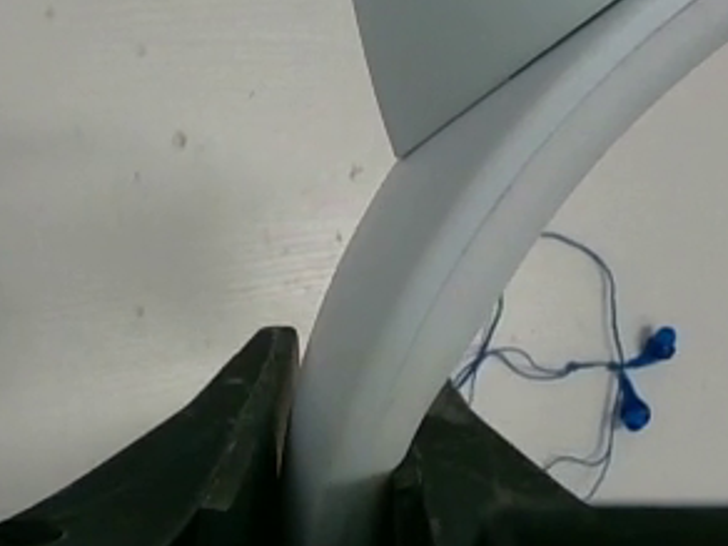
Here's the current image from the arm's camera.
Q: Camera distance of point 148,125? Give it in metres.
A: I'd estimate 0.457 metres.
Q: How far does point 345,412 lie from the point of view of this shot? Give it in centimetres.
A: 9.4 centimetres.
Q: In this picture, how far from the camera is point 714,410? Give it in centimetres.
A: 57.0 centimetres or so.
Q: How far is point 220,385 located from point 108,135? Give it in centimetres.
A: approx 35.5 centimetres
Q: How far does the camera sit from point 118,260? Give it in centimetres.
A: Maybe 45.0 centimetres.
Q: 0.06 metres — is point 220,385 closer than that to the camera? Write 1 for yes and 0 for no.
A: 0
